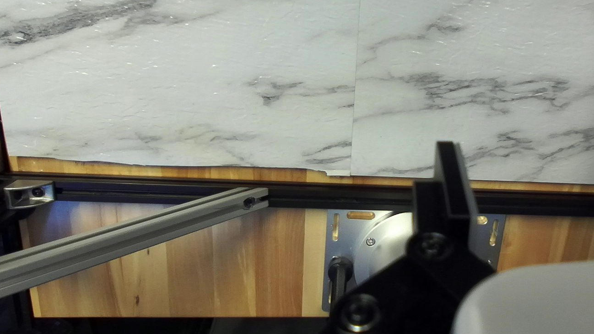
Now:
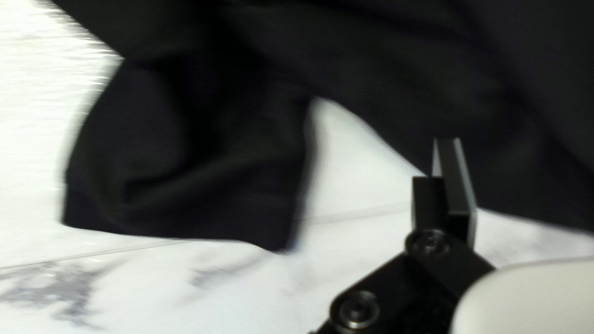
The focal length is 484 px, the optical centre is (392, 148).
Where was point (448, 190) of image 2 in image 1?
on the gripper
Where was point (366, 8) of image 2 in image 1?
out of view
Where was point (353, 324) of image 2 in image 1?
on the gripper
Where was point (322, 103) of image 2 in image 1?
out of view
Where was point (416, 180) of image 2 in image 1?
on the gripper
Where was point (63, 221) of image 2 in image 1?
out of view
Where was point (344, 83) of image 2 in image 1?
out of view
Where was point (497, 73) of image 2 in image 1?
out of view
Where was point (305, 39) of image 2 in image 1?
out of view
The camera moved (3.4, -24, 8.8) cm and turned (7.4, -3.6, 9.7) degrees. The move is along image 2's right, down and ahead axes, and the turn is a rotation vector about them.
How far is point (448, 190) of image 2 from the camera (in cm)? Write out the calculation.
In image 1: it moves with the camera, so can't triangulate
Estimated depth: about 11.6 cm
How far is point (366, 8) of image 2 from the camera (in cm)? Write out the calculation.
In image 1: out of view, so can't triangulate
Estimated depth: about 29.9 cm
